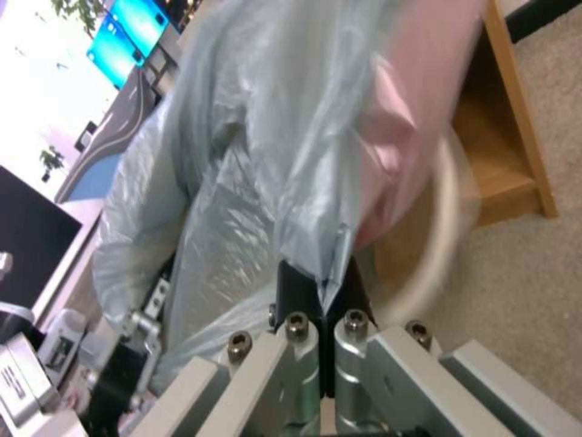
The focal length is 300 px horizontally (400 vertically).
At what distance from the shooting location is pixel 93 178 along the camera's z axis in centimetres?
555.8

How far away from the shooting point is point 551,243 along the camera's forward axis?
416 millimetres

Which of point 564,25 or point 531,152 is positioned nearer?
point 531,152

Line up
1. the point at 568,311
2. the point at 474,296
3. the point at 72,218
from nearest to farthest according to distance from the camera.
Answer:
the point at 568,311, the point at 474,296, the point at 72,218

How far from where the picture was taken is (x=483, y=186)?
45.5cm

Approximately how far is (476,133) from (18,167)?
6696mm

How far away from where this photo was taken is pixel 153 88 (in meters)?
6.147

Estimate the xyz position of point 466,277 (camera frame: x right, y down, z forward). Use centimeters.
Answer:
(28.7, 7.2, 47.6)

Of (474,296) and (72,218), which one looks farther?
(72,218)

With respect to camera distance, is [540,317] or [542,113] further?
[542,113]

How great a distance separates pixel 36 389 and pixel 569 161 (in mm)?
670

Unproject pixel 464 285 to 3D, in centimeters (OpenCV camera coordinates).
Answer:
(28.2, 8.1, 47.2)

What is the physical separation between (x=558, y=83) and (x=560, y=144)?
107 millimetres

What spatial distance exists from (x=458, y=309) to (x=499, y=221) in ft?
0.428

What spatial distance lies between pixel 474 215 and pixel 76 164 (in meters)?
6.508

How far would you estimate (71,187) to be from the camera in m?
5.426

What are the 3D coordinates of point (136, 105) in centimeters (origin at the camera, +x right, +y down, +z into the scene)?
(-303.0, -167.0, 576.7)

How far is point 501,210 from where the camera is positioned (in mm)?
463

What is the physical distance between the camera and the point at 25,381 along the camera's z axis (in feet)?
0.639

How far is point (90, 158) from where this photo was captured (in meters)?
5.434

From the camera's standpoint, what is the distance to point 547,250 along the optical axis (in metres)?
0.415

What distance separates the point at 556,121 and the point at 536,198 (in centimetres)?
14.6

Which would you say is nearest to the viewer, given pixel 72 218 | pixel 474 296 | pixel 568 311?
pixel 568 311
